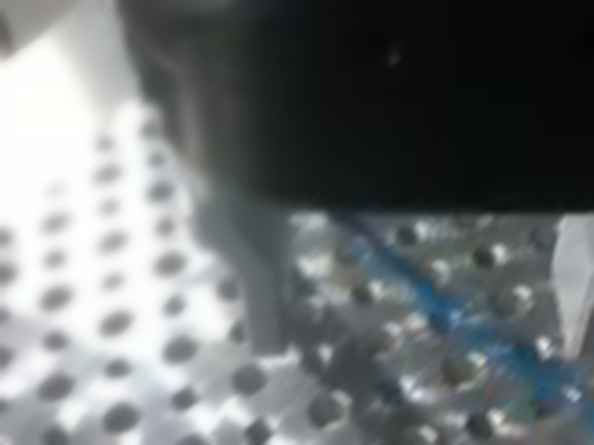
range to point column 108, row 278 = 240 mm
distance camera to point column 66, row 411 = 213 mm
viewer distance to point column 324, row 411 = 195 mm
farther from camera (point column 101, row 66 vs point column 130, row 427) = point column 101, row 66
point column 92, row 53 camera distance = 317 mm
